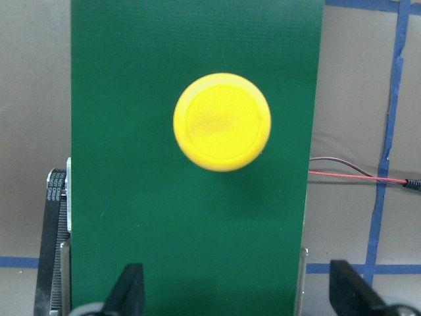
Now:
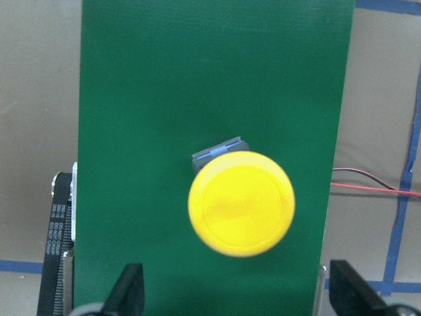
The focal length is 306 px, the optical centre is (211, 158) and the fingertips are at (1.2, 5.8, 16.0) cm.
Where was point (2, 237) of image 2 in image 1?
[0, 234]
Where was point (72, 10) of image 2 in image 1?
[61, 14]
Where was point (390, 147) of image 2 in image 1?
[367, 136]
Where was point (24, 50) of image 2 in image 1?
[16, 53]
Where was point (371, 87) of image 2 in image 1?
[347, 80]
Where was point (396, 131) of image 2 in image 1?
[372, 122]
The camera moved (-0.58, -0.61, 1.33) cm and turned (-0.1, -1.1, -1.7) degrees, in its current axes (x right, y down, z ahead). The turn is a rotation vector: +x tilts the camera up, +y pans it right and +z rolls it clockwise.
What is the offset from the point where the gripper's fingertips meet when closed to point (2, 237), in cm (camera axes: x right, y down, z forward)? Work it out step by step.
In image 1: (0, 234)
Lens distortion: small
With the camera's turn undone = (0, 234) rotated by (0.1, 1.1, 1.7) degrees = (7, 226)
Disparity in y = 226 − 237 = -11 px
Pixels from centre = 226 − 158 = 68 px
Depth = (focal length × move down − pixels from centre × move ahead) ÷ disparity = (306 × (-0.61) − 68 × 1.33) ÷ (-11) = (-186.66 − 90.44) ÷ (-11) = -277.1 ÷ (-11) = 25.2 cm
Right of the camera = (x − centre x) × depth ÷ focal length = (2 − 211) × 25.2 ÷ 306 = -17.2 cm
Down from the camera = (y − centre y) × depth ÷ focal length = (237 − 158) × 25.2 ÷ 306 = 6.5 cm
From the fingertips = (right, down, depth) − fingertips = (-17.2, 6.5, 25.2) − (1.2, 5.8, 16.0) = (-18.4, 0.7, 9.2) cm
Between the fingers? no
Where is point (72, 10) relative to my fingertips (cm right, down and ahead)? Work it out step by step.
In image 1: (61, 14)
Lens distortion: small
With the camera's turn undone = (61, 14) rotated by (0.1, 1.1, 1.7) degrees = (72, 10)
Disparity in x = 72 − 72 = 0 px, too small to triangulate
Estimated depth ≈ 23.1 cm
Right of the camera = (x − centre x) × depth ÷ focal length = (72 − 211) × 23.1 ÷ 306 = -10.5 cm
Down from the camera = (y − centre y) × depth ÷ focal length = (10 − 158) × 23.1 ÷ 306 = -11.2 cm
From the fingertips = (right, down, depth) − fingertips = (-10.5, -11.2, 23.1) − (1.2, 5.8, 16.0) = (-11.7, -17.0, 7.1) cm
Between the fingers? no
